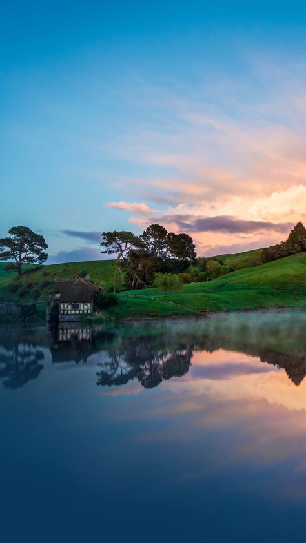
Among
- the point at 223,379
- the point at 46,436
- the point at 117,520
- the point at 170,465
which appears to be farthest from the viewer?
the point at 223,379

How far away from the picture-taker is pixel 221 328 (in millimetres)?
49844

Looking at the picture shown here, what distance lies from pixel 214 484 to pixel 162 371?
14225 mm

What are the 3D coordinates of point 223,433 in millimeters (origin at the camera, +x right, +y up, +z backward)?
(2507, -5758, -13234)

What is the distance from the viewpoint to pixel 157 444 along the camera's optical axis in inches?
488

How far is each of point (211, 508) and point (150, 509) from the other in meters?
1.43

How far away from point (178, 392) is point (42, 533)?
37.5 feet

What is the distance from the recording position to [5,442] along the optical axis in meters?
12.8

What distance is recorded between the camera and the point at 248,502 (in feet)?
29.7

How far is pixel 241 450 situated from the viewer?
39.1 ft

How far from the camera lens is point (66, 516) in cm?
866

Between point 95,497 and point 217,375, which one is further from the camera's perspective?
point 217,375

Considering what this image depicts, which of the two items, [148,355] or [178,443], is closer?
[178,443]

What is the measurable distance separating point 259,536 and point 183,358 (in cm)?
2105

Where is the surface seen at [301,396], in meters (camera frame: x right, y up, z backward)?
(7.14, -6.05, -17.98)

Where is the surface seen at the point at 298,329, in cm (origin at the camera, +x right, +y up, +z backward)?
(1846, -733, -4731)

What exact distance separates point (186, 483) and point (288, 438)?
4711 mm

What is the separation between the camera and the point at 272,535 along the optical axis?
7.86 m

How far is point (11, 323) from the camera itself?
61500 millimetres

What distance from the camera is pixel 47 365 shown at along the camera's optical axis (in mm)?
26578

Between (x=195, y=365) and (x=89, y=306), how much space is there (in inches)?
1562

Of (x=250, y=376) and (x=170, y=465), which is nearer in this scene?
(x=170, y=465)

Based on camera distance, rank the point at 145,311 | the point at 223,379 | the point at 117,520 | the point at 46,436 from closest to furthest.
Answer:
the point at 117,520, the point at 46,436, the point at 223,379, the point at 145,311
